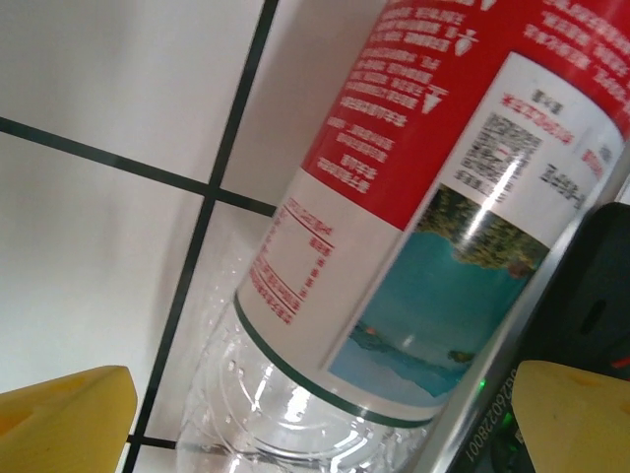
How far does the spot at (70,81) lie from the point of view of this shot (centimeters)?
Its depth is about 10.7 cm.

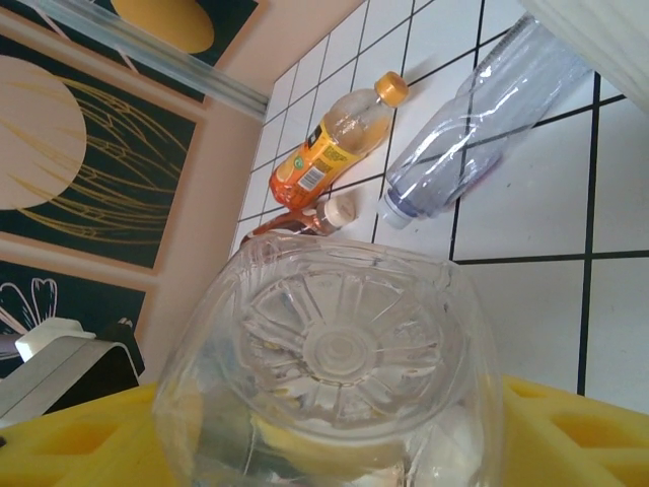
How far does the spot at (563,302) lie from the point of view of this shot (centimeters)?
Its depth is about 23.6 cm.

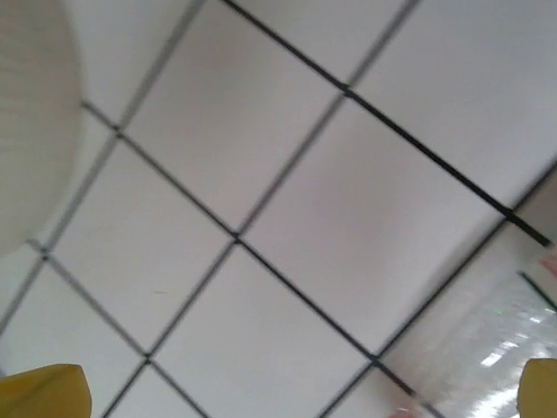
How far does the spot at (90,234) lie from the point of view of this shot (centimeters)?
Its depth is about 28.5 cm.

